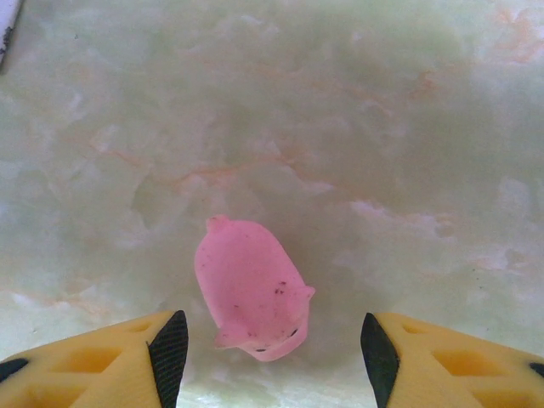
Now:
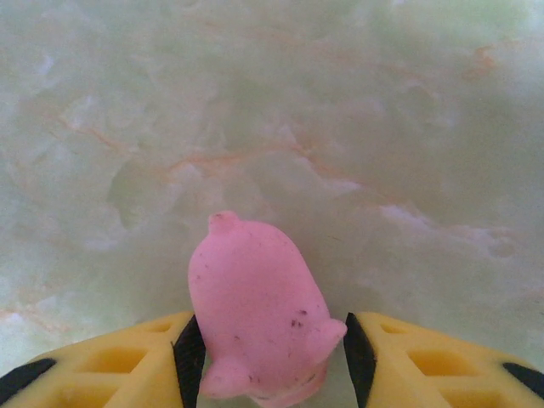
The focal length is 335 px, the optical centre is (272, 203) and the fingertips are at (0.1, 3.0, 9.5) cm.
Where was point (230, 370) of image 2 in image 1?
[234, 329]
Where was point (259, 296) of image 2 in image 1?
[249, 275]
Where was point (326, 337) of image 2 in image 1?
[301, 299]
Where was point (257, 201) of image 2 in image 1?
[252, 202]
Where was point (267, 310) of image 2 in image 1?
[256, 284]
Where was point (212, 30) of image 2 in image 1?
[209, 66]
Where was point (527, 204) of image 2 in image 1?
[462, 194]
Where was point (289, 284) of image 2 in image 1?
[272, 263]
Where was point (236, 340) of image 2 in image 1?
[236, 308]
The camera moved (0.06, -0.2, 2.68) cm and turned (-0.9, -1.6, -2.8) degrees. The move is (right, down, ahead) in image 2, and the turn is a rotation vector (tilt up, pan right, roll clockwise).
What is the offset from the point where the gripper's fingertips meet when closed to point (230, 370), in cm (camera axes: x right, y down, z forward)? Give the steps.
Same point in image 1: (234, 329)
Lens distortion: small
Without the rotation = (234, 329) rotated by (0.9, 1.6, 2.8) degrees = (238, 321)
Shift in y = 321 - 370 = -49 px
Pixels from centre = 321 - 203 = 118 px
Depth = (focal length * move down - pixels from centre * move ahead) / shift = (335 * (-0.2) - 118 * 2.68) / (-49) = (-67 - 316.24) / (-49) = -383.24 / (-49) = 7.8 cm
Right of the camera = (x - centre x) * depth / focal length = (230 - 272) * 7.8 / 335 = -1.0 cm
Down from the camera = (y - centre y) * depth / focal length = (370 - 203) * 7.8 / 335 = 3.9 cm
Offset = (right, down, depth) - fingertips = (-1.0, 3.9, 7.8) - (0.1, 3.0, 9.5) = (-1.1, 0.9, -1.7) cm
If I closed now, would that point be between the fingertips? yes
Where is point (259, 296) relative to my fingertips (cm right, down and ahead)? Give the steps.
Same point in image 1: (249, 275)
Lens distortion: small
Without the rotation = (249, 275) rotated by (0.9, 1.6, 2.8) degrees = (255, 268)
Shift in y = 268 - 296 = -28 px
Pixels from centre = 268 - 203 = 65 px
Depth = (focal length * move down - pixels from centre * move ahead) / shift = (335 * (-0.2) - 65 * 2.68) / (-28) = (-67 - 174.2) / (-28) = -241.2 / (-28) = 8.6 cm
Right of the camera = (x - centre x) * depth / focal length = (259 - 272) * 8.6 / 335 = -0.3 cm
Down from the camera = (y - centre y) * depth / focal length = (296 - 203) * 8.6 / 335 = 2.4 cm
Offset = (right, down, depth) - fingertips = (-0.3, 2.4, 8.6) - (0.1, 3.0, 9.5) = (-0.4, -0.6, -0.9) cm
If I closed now, would that point be between the fingertips? yes
